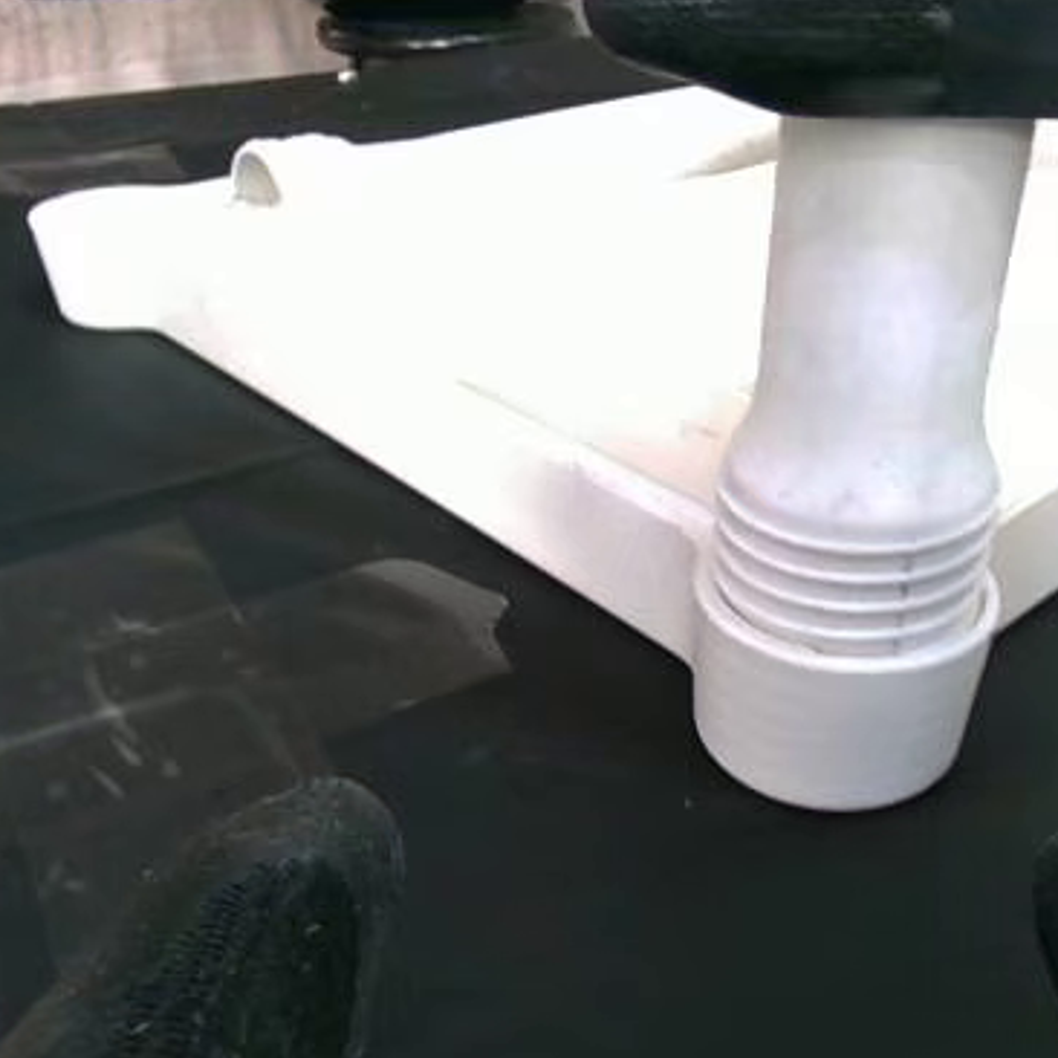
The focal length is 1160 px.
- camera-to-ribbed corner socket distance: 17.1 centimetres
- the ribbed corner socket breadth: 4.0 centimetres
